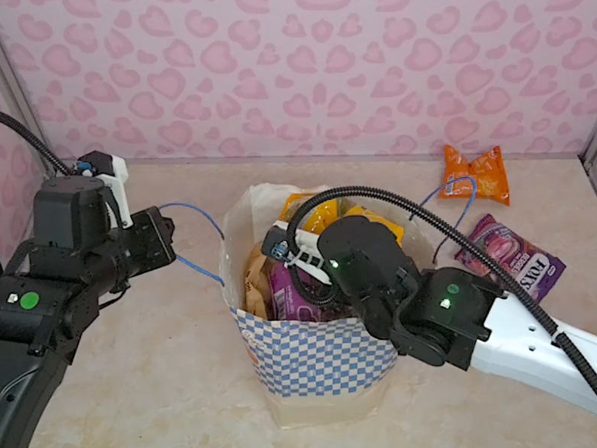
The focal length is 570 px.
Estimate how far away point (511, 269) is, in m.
1.026
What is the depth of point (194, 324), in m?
0.981
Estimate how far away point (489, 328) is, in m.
0.489
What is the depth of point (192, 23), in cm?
101.8
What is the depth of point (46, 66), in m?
1.075
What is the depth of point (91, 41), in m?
1.035
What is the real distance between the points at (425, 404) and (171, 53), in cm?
76.0
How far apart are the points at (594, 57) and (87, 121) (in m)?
1.014
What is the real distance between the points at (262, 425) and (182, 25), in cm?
69.6
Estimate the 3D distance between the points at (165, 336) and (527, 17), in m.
0.854
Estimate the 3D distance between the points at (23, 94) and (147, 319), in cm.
51.0
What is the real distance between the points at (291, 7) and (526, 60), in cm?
46.3
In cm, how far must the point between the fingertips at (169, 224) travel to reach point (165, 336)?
31.2
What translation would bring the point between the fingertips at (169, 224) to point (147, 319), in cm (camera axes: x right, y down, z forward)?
-9.3, 17.3, 25.5
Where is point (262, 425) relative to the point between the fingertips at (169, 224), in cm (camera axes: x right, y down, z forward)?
11.4, 31.4, 14.2
